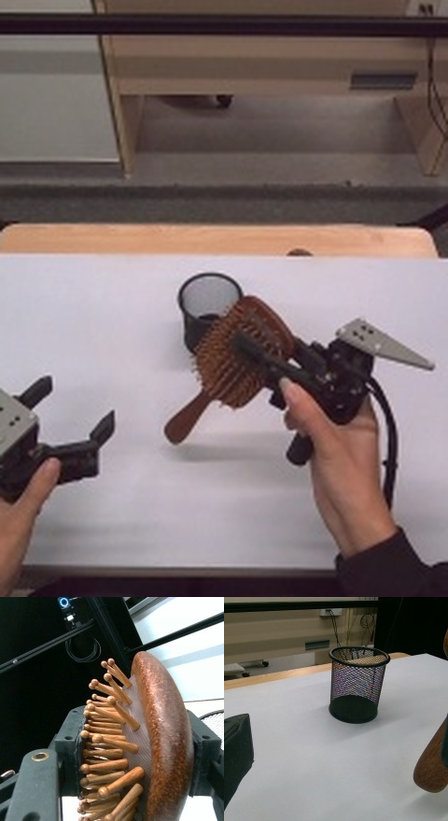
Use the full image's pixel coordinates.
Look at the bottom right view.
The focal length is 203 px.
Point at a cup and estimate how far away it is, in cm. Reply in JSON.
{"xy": [357, 683], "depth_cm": 28.4}
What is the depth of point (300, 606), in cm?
110.2
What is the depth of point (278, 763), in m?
0.246
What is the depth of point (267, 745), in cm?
27.2
